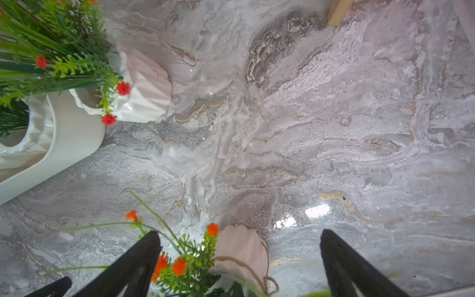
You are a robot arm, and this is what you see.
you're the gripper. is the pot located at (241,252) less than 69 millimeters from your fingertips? no
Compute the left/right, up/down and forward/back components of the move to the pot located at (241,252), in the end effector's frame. 3 millimeters to the right, 95 millimeters down, 55 millimeters forward
